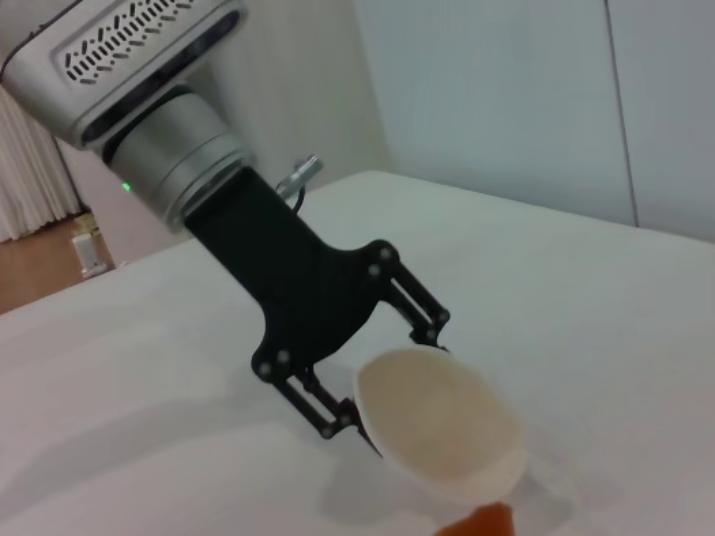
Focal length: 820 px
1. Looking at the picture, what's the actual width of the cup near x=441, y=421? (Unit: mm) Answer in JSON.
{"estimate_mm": 58}
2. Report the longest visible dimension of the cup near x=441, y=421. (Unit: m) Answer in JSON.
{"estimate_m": 0.083}
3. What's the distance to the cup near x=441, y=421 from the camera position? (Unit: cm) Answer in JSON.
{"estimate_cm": 37.3}
